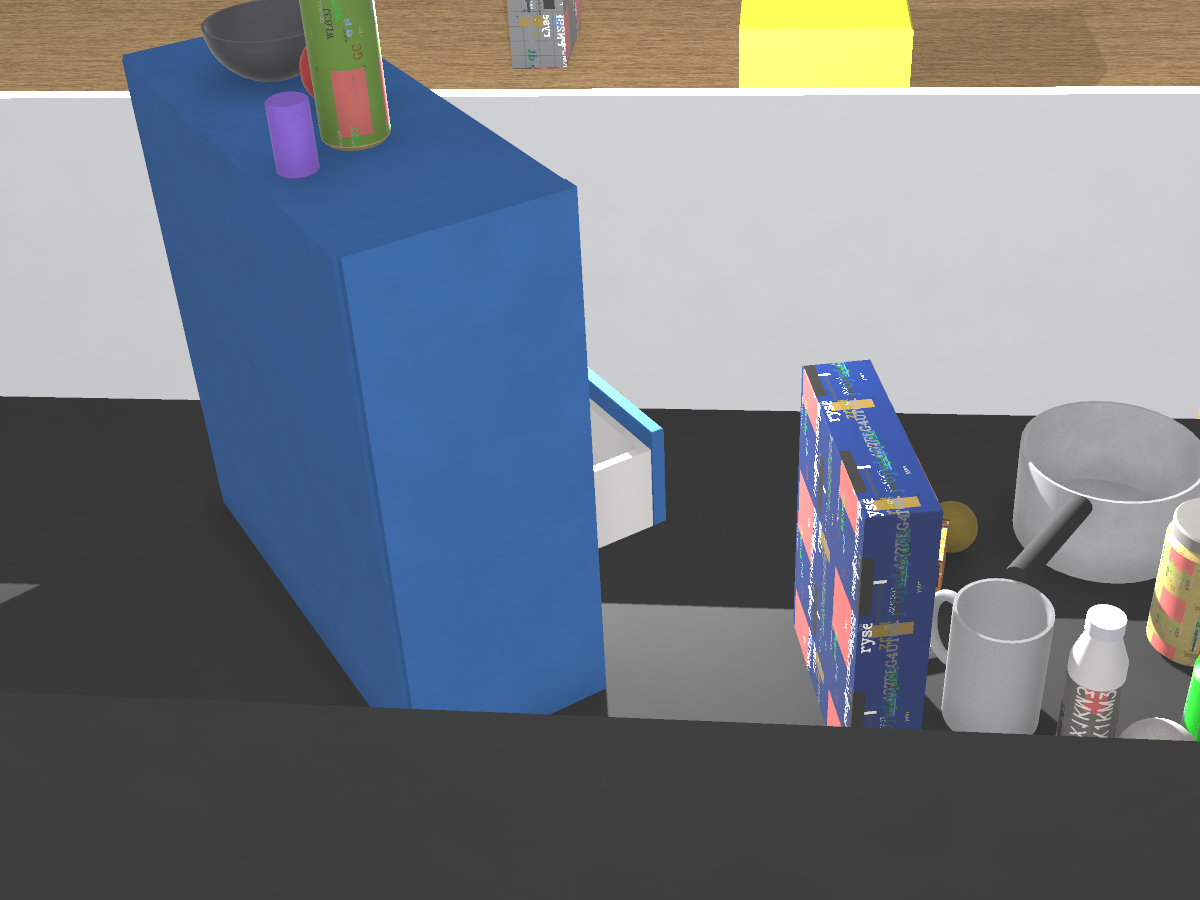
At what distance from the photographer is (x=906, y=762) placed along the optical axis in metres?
0.637

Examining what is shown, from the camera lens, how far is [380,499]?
1118 millimetres

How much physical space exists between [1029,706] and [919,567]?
22.4cm

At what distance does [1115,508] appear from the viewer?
1.387 meters

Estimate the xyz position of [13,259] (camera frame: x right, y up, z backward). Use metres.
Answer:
(-0.675, 0.219, -1.769)

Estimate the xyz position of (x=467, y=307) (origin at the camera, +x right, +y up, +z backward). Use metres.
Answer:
(-0.093, 0.100, -1.079)

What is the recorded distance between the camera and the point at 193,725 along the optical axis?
0.674 m

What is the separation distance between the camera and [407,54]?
14.469 ft

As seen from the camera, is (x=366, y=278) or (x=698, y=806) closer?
(x=698, y=806)

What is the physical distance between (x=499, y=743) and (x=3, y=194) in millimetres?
1302

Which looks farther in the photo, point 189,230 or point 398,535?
point 189,230

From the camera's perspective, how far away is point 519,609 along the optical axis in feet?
4.095

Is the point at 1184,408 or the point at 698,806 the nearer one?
the point at 698,806

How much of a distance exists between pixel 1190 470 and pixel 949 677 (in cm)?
38.2

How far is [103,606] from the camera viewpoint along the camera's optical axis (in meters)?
1.477

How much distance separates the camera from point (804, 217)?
1636 mm

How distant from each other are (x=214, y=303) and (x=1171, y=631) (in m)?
0.878

